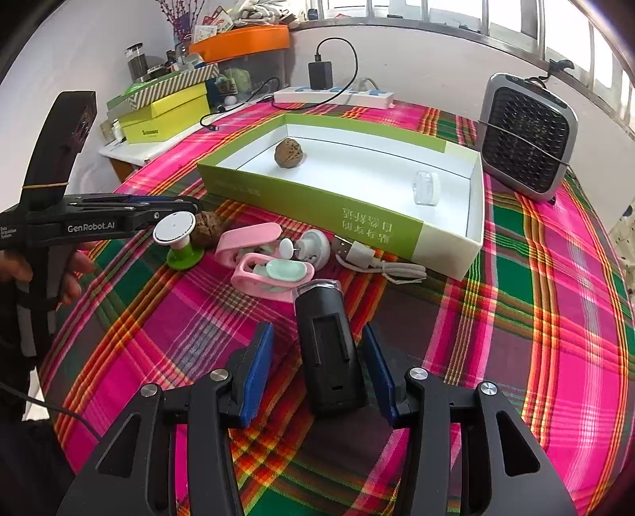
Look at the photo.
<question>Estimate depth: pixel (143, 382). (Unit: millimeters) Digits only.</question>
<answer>110</answer>
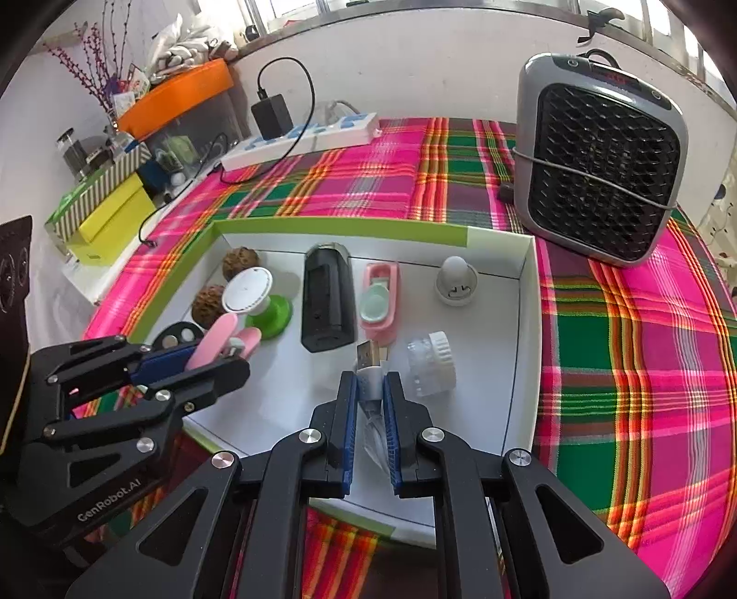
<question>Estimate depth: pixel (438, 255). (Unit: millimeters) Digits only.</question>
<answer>163</answer>
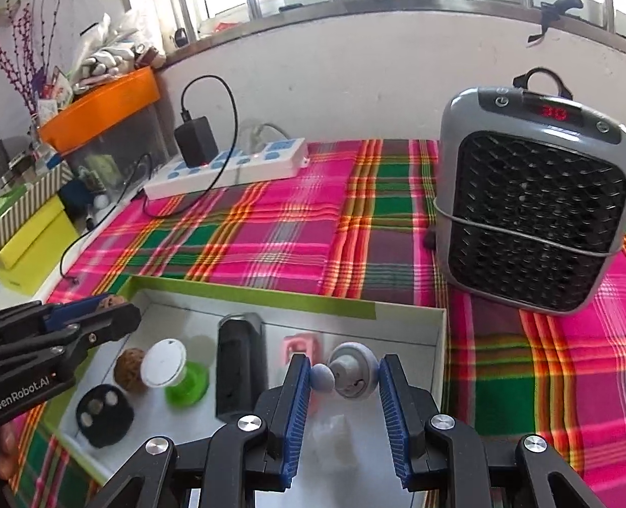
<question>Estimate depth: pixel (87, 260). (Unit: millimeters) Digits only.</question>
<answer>355</answer>
